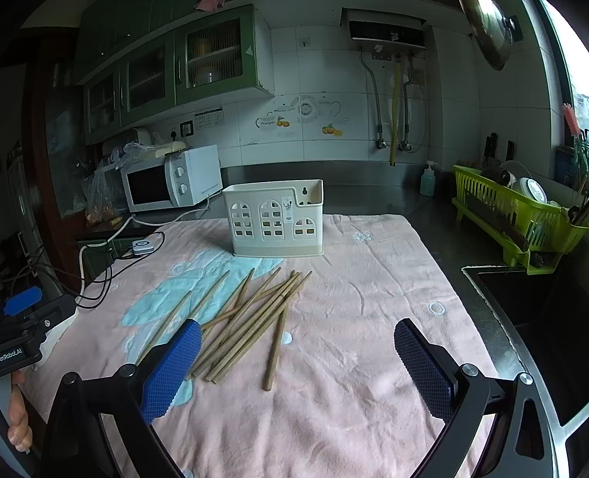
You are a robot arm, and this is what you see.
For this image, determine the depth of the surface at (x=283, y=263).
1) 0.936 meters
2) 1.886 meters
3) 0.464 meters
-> 3
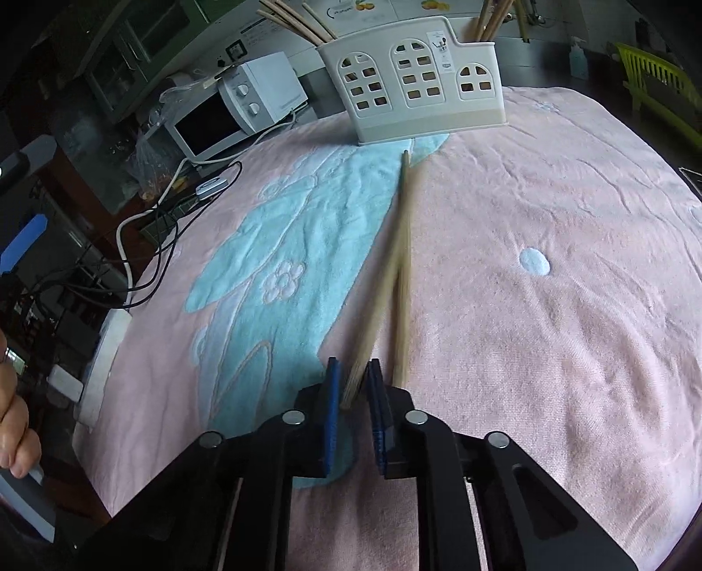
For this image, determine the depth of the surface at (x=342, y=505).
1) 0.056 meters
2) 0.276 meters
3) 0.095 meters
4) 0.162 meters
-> 3
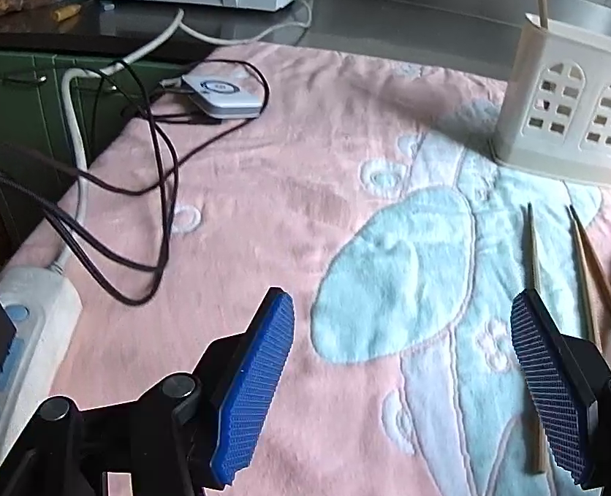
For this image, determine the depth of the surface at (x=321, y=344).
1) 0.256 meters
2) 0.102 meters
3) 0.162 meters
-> 1
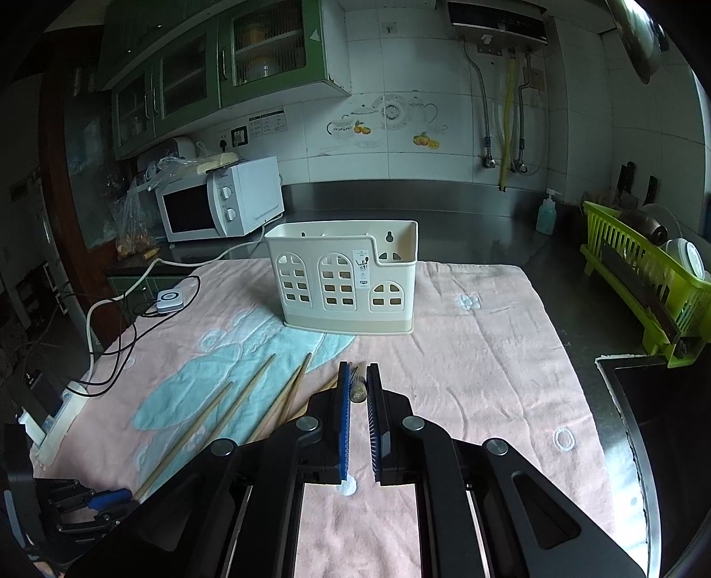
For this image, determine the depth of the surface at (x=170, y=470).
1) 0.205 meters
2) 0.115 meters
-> 1
